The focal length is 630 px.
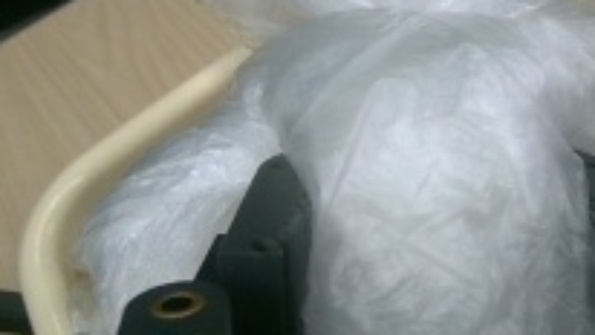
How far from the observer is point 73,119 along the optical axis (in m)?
0.393

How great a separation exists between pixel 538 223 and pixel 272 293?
34 mm

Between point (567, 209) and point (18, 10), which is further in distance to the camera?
point (18, 10)

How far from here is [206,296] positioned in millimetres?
69

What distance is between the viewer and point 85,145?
1.241 ft

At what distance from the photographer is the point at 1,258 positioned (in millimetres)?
350

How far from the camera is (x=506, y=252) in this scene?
0.248ft

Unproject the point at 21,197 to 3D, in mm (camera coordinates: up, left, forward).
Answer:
(-17, 152, 370)

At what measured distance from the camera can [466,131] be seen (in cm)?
8.2

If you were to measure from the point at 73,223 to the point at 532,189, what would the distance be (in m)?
0.118

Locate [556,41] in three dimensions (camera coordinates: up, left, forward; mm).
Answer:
(20, -40, 93)

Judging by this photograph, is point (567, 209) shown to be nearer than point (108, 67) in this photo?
Yes

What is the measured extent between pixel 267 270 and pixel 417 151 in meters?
0.026

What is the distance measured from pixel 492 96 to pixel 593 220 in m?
0.021

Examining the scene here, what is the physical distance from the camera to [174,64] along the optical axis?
0.394 metres

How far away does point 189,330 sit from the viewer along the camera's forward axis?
64mm

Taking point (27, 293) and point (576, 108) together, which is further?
point (27, 293)

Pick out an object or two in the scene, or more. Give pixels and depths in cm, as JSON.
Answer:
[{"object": "bag", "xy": [426, 93], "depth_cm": 8.6}]
